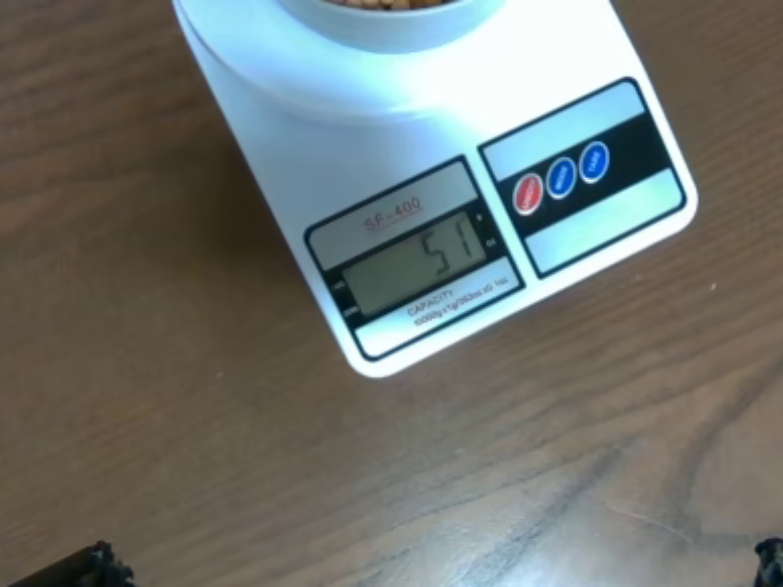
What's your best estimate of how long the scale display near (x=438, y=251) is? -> 0.052 meters
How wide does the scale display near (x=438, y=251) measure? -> 0.020 meters
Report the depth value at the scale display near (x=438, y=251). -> 0.249 meters
